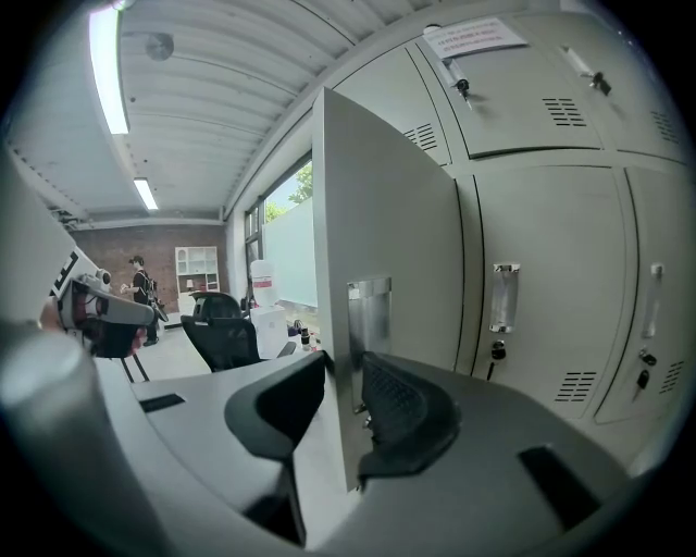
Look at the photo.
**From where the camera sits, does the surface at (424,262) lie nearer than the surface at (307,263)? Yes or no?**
yes

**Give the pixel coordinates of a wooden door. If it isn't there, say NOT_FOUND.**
NOT_FOUND

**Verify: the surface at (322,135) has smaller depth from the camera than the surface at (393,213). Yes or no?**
yes

